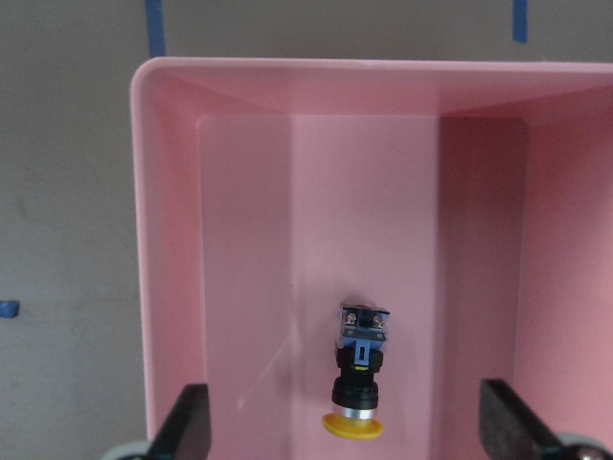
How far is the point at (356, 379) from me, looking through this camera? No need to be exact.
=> Around 27 cm.
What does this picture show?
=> A pink bin on a grey surface holds a small blue, black and silver object with a yellow end, and dark gripper fingers show at the bottom of the view.
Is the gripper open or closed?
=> The gripper is open.
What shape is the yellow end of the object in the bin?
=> It is round, like a disc or a shallow dome.
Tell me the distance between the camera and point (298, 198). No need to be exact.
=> Around 29 cm.
